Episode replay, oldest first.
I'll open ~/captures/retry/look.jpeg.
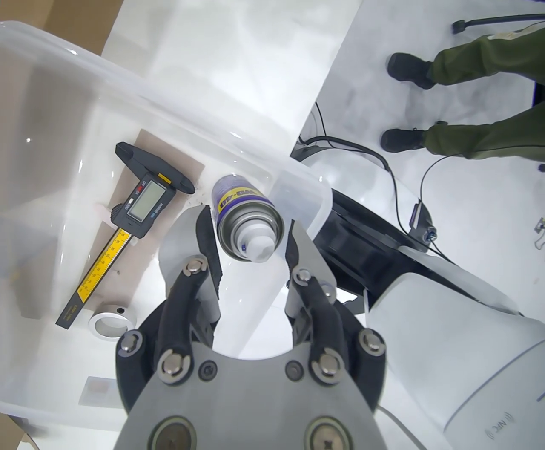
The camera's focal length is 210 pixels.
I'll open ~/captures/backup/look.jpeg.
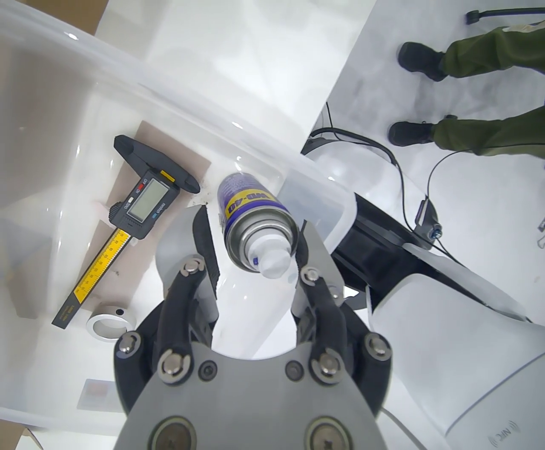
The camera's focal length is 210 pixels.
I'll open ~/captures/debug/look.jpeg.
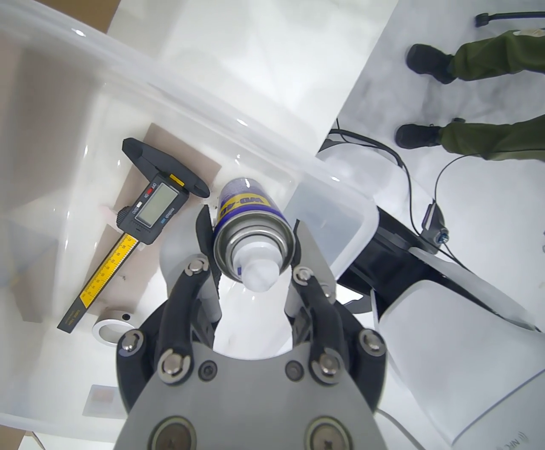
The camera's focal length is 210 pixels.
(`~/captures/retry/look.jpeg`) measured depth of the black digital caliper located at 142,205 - 18 centimeters
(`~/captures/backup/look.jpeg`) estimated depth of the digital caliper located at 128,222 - 17 centimeters
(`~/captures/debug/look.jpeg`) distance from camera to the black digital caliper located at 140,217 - 17 centimeters
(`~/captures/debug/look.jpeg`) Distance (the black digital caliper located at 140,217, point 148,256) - 5 centimeters
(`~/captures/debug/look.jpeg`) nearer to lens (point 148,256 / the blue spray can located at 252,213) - The blue spray can located at 252,213
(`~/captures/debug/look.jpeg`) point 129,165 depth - 16 centimeters
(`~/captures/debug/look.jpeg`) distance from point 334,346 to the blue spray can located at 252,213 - 7 centimeters
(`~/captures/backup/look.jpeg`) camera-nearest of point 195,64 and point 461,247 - Point 195,64
